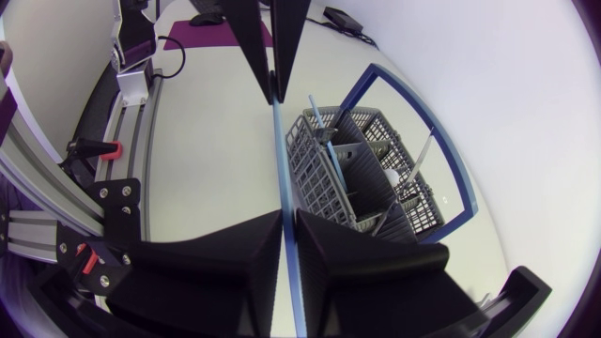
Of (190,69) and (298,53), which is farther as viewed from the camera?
(298,53)

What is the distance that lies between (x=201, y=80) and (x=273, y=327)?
497 millimetres

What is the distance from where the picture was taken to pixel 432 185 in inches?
17.63

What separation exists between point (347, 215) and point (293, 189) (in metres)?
0.141

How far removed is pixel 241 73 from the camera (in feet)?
1.599

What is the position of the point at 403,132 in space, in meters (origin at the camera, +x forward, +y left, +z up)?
(0.532, -0.308, 0.071)

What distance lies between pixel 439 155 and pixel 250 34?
645 millimetres

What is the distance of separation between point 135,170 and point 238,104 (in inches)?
9.65

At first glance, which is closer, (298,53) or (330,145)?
(330,145)

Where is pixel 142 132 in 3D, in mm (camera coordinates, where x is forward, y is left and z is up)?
(282, 242, 41)

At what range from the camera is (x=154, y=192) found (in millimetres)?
277

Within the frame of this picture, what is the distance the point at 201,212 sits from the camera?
0.929 ft

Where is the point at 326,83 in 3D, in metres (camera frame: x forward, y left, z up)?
(0.558, -0.094, 0.208)

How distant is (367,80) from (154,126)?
36.4cm

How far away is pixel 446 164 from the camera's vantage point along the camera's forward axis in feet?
1.698

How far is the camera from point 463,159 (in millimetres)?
583

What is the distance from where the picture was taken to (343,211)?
22.2cm

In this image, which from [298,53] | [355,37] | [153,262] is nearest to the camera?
[153,262]

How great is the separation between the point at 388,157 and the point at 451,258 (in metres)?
0.301

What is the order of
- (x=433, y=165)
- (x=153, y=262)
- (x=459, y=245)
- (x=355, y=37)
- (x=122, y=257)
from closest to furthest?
1. (x=153, y=262)
2. (x=122, y=257)
3. (x=459, y=245)
4. (x=433, y=165)
5. (x=355, y=37)

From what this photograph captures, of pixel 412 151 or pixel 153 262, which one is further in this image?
pixel 412 151

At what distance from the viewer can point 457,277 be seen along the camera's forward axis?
1.030ft

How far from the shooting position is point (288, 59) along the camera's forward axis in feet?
0.346
